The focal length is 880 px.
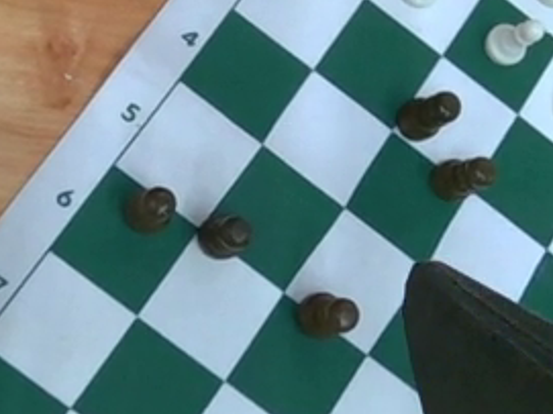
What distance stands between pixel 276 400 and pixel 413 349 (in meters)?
0.164

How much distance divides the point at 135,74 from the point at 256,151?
0.051 metres

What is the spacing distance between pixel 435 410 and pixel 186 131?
187 millimetres

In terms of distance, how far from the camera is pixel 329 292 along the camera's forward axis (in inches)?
12.48

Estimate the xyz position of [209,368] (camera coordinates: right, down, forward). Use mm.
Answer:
(-24, 54, 300)

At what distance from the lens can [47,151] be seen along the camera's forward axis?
293 millimetres

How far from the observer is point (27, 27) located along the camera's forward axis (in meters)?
0.295

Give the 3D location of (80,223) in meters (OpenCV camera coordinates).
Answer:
(-0.067, 0.005, 0.293)

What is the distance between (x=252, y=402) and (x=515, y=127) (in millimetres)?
145

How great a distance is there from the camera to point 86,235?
29.3 cm

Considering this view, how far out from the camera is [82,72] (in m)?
0.300

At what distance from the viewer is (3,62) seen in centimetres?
29.1

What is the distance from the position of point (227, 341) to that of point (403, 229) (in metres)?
0.077

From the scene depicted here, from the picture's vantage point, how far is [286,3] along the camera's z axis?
1.071 feet

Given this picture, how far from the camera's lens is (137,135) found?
0.302 metres

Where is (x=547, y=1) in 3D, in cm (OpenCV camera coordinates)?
(10.4, -8.1, 35.8)

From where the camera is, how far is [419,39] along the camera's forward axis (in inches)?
13.45

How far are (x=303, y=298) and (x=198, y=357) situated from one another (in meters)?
0.042
